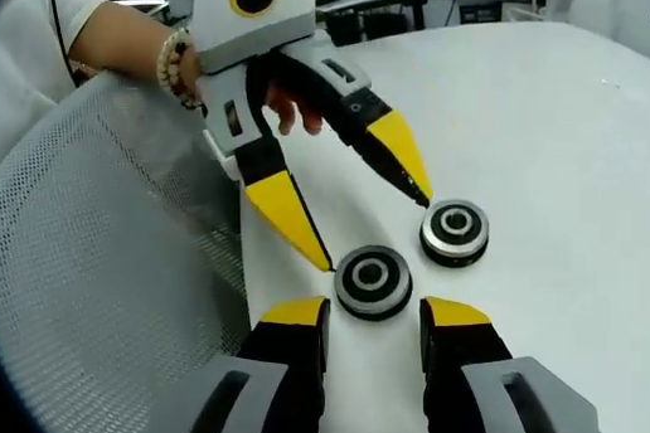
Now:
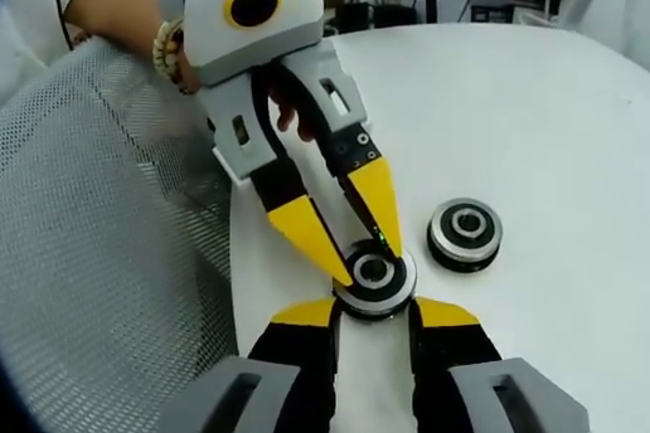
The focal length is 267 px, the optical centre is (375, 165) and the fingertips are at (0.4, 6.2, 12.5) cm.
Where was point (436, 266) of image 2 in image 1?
[430, 263]
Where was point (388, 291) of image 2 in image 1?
[384, 291]
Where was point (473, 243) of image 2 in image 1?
[461, 240]
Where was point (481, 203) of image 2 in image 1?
[468, 202]
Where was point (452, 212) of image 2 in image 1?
[441, 213]
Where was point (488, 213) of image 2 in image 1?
[474, 211]
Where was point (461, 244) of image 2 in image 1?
[451, 242]
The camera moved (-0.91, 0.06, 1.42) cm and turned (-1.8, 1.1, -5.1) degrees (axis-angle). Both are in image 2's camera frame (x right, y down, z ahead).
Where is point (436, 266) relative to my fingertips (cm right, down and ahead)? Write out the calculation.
In image 1: (430, 263)
Lens distortion: small
Without the rotation = (430, 263) rotated by (1.8, -1.1, 5.1) degrees = (416, 257)
Shift in x = 416 - 436 = -20 px
Pixels from centre = 416 - 375 = 41 px
Depth = (focal length * move right - pixels from centre * move ahead) / shift = (267 * (-0.91) - 41 * 1.42) / (-20) = (-242.97 - 58.22) / (-20) = -301.19 / (-20) = 15.1 cm
Right of the camera: about 3.7 cm
Down from the camera: about 6.1 cm
From the fingertips = (right, down, depth) - fingertips = (3.7, 6.1, 15.1) - (0.4, 6.2, 12.5) = (3.3, -0.1, 2.6) cm
Would closing now pinch that exact spot? no
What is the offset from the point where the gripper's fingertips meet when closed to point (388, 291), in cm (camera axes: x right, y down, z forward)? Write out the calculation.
In image 1: (384, 291)
Lens distortion: small
Without the rotation = (384, 291) rotated by (1.8, -1.1, 5.1) degrees = (368, 281)
Shift in x = 368 - 388 = -20 px
Pixels from centre = 368 - 375 = -7 px
Depth = (focal length * move right - pixels from centre * move ahead) / shift = (267 * (-0.91) - (-7) * 1.42) / (-20) = (-242.97 - (-9.94)) / (-20) = -233.03 / (-20) = 11.7 cm
Right of the camera: about 0.6 cm
Down from the camera: about 6.0 cm
From the fingertips = (right, down, depth) - fingertips = (0.6, 6.0, 11.7) - (0.4, 6.2, 12.5) = (0.2, -0.2, -0.8) cm
Would closing now pinch that exact spot? yes
